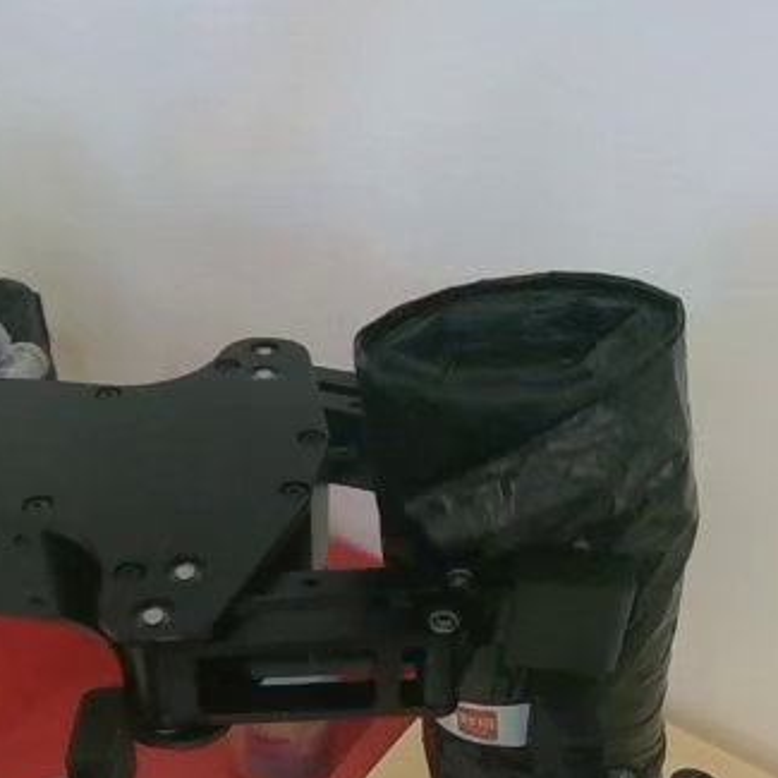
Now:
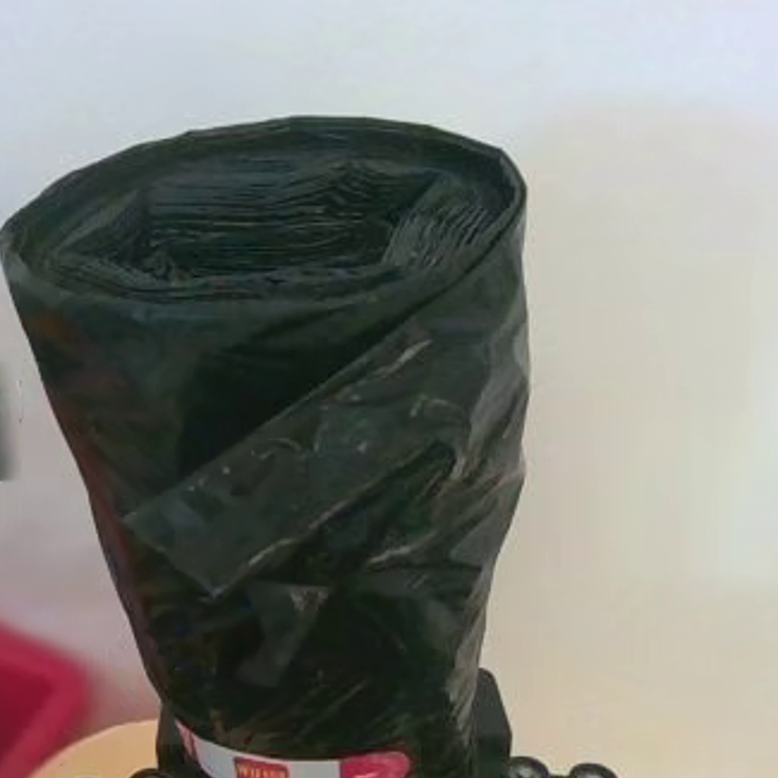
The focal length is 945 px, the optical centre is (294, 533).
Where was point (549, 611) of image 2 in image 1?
out of view
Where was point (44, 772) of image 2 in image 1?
hidden
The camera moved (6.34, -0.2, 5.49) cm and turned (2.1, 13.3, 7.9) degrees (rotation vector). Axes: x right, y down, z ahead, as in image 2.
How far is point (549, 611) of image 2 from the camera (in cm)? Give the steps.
Match in image 1: out of view, so can't triangulate
Depth ≈ 26.0 cm
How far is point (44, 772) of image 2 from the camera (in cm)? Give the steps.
Match in image 1: hidden, so can't triangulate
Depth ≈ 30.9 cm
